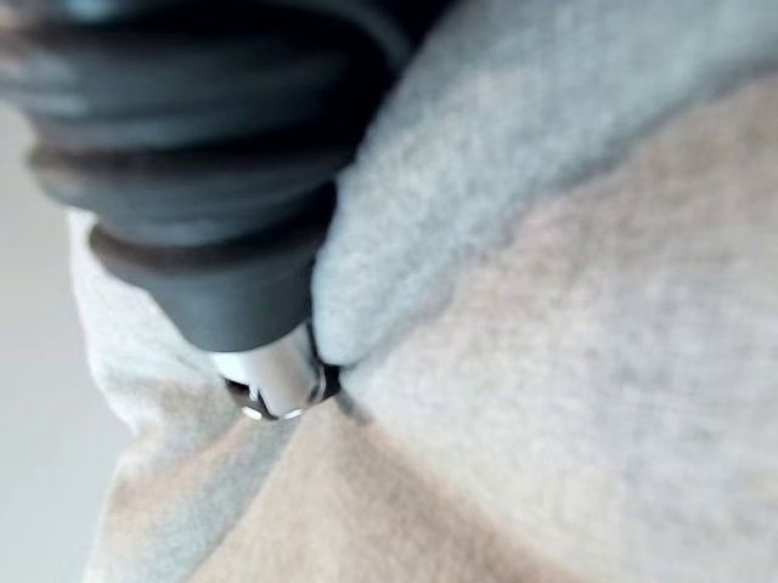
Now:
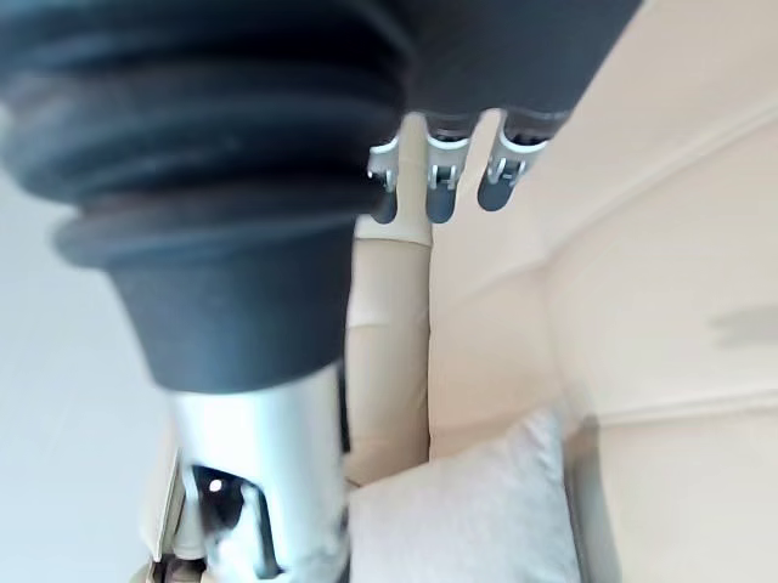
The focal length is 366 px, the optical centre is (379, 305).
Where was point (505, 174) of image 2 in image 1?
moved
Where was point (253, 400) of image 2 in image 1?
moved
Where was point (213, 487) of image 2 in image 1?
moved
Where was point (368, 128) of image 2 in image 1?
on the gripper
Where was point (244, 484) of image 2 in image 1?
moved
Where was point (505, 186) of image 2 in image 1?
moved
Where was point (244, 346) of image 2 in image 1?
moved
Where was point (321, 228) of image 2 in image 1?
on the gripper
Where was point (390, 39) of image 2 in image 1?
on the gripper
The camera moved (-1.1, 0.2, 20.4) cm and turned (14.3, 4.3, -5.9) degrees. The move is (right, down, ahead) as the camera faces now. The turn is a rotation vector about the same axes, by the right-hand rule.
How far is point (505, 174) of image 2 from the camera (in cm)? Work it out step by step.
In image 1: it moved, so can't triangulate
Estimated depth ≈ 13.5 cm
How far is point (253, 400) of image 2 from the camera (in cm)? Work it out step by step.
In image 1: it moved, so can't triangulate
Estimated depth ≈ 8.7 cm
